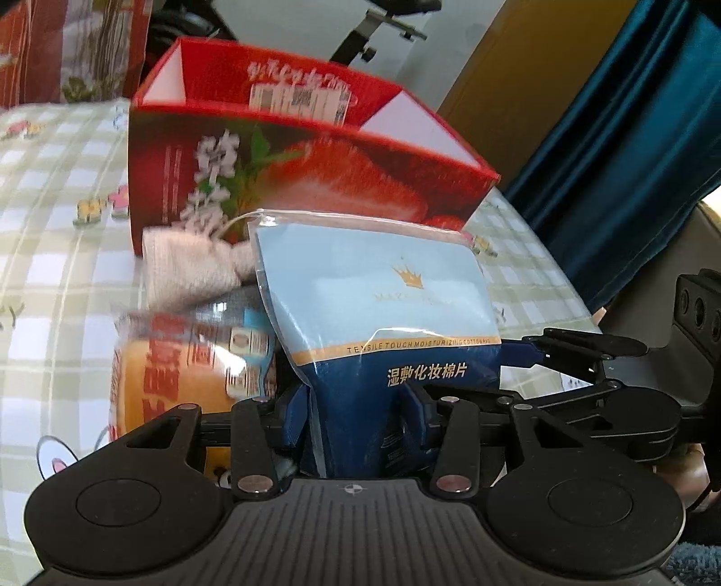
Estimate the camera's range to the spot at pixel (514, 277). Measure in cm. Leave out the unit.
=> 44.0
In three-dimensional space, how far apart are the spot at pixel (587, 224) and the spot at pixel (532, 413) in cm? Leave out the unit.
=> 84.9
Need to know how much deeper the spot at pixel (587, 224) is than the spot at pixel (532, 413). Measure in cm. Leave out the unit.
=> 60.8
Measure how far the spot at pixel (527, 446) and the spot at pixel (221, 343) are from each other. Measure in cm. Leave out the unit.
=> 13.8
